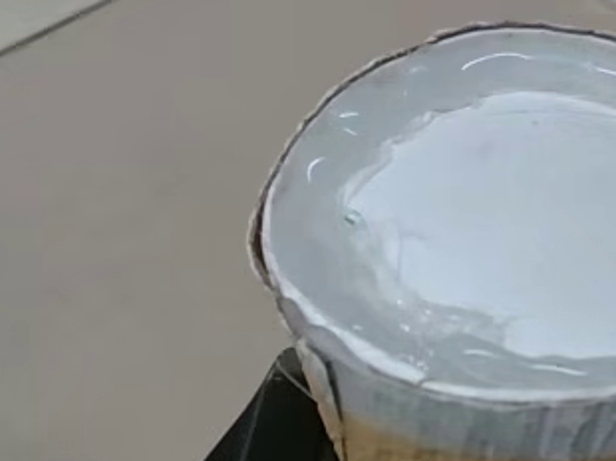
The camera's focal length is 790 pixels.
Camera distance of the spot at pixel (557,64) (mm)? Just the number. 78
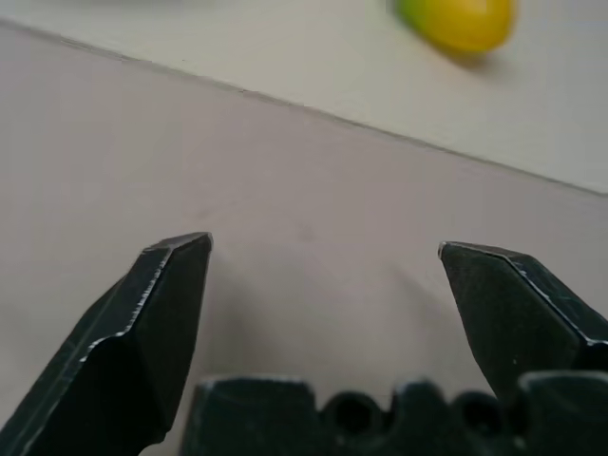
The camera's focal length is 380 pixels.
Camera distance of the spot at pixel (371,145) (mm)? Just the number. 173
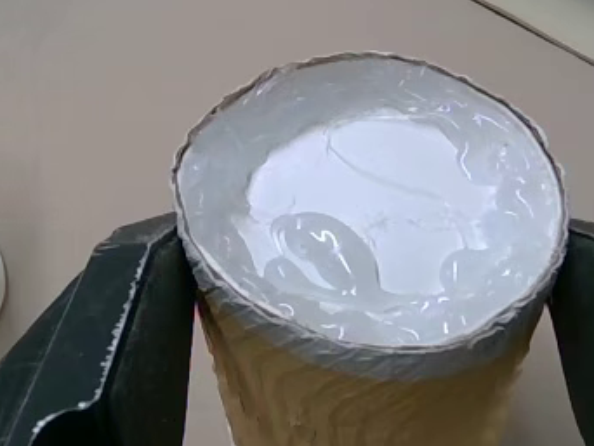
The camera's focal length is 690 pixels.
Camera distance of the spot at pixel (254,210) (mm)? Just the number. 93
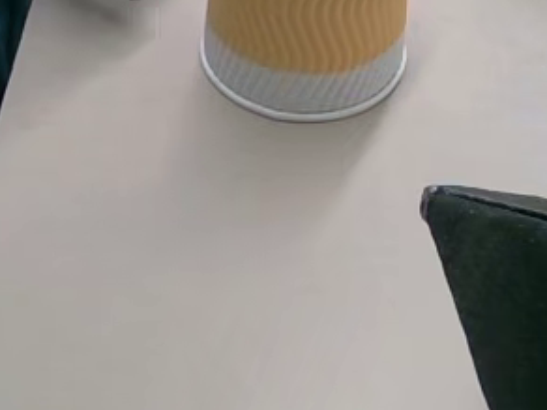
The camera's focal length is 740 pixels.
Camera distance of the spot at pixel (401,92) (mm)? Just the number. 261
